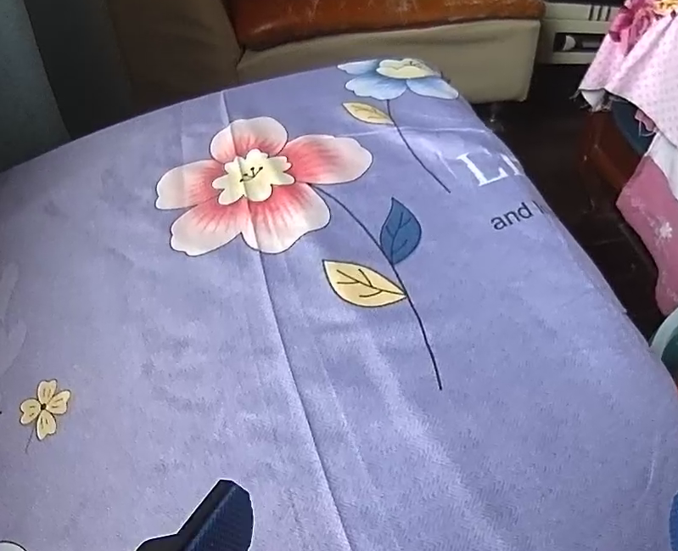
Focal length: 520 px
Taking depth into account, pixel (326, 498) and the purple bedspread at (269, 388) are 0.069 metres apart.
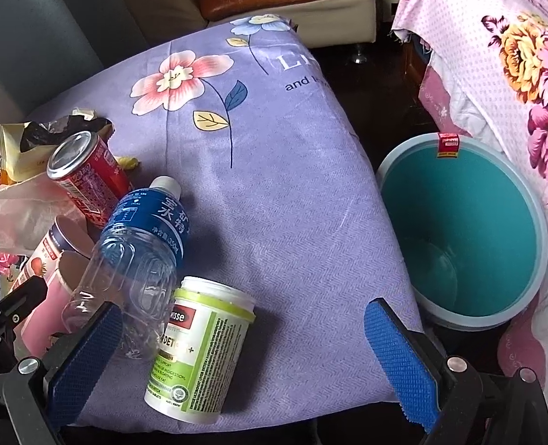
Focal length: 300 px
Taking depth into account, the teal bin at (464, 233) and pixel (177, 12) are 1.031 metres apart.
